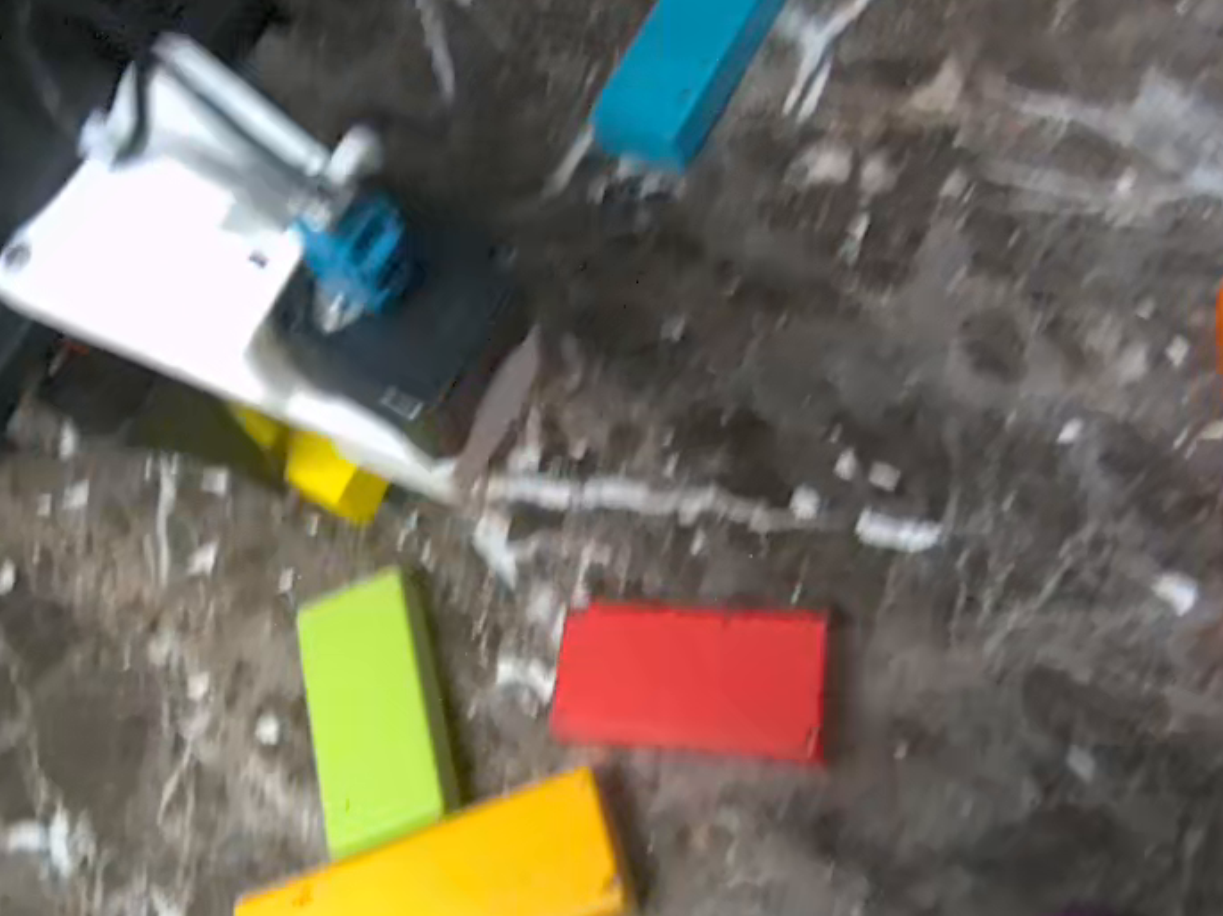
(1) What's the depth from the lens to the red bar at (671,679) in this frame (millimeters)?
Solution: It's about 266 mm away.
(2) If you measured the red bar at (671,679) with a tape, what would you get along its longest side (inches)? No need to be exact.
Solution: Around 2 in, longest side.
